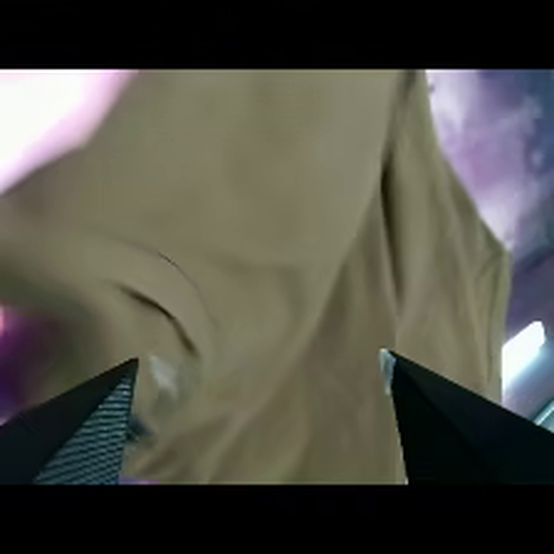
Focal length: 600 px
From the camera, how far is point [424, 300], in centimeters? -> 51 centimeters
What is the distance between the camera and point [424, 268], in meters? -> 0.50 meters
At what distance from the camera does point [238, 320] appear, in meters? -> 0.39 meters
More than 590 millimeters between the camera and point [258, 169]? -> No
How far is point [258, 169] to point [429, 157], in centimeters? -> 18 centimeters
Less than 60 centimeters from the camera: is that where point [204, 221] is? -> Yes
